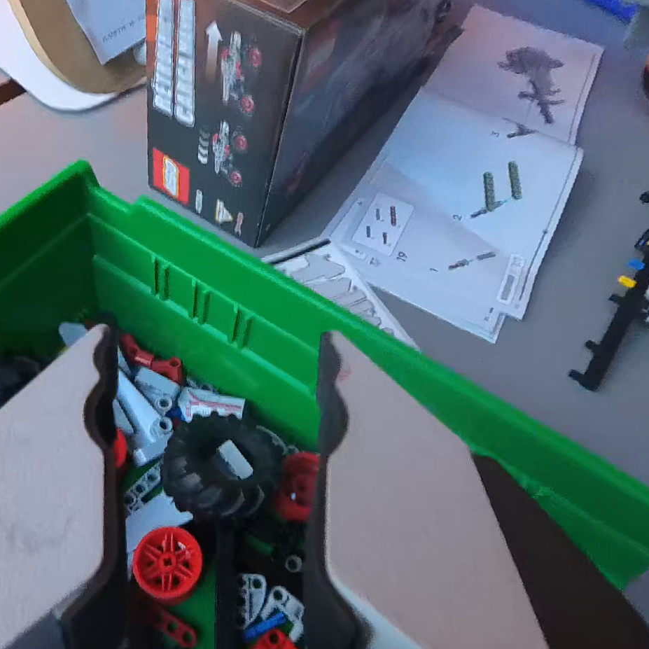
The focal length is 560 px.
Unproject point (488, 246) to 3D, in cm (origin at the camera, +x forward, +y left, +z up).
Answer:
(42.4, -10.4, 5.0)

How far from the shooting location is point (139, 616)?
217mm

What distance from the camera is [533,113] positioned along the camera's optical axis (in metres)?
0.532

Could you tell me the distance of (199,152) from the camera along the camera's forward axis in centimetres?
34.3

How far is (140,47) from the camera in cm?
35.2

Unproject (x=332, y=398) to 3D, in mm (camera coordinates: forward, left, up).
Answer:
(108, 0, -14)

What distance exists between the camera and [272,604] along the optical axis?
243mm

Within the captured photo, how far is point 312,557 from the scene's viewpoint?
7.3 centimetres

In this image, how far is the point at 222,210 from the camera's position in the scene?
36.5 cm

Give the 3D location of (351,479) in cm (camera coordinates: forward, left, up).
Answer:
(8.8, -0.3, -2.5)

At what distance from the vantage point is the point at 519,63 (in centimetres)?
57.9

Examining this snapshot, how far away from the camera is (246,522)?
0.263m
